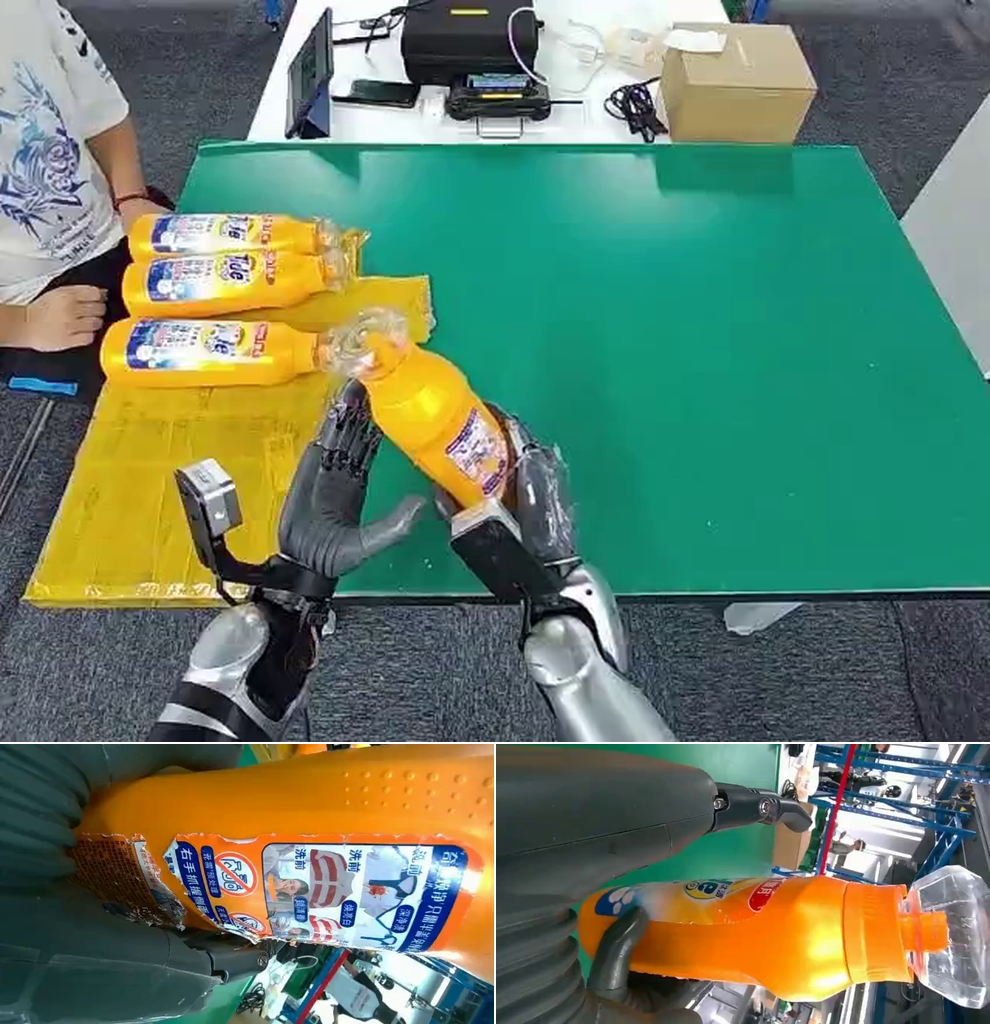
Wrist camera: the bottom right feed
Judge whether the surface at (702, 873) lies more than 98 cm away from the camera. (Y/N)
N.
